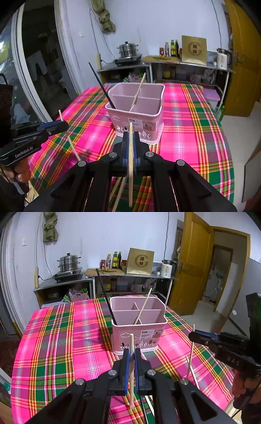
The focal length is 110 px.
<question>Does the gold box near [140, 261] or the yellow door near [193, 262] sit farther from the camera? Tell me briefly.</question>
<answer>the yellow door</answer>
<question>How far off is the steel steamer pot near [69, 262] from whoever took this picture? Tell me briefly.</question>
<answer>Estimated at 94.3cm.</answer>
<question>Please compute the straight-line distance between the plaid tablecloth near [67, 343] and the yellow door near [193, 262]. Answer in a sentence.</question>
<answer>It comes to 182.9cm.</answer>
<question>Do you think the plaid tablecloth near [67, 343] or the point at [69, 278] is closer to the camera? Tell me briefly.</question>
<answer>Going with the plaid tablecloth near [67, 343].</answer>
<question>What's the length of the vector from the steel steamer pot near [69, 262] to the gold box near [140, 261]? Answer in a sentence.</question>
<answer>My estimate is 81.2cm.</answer>
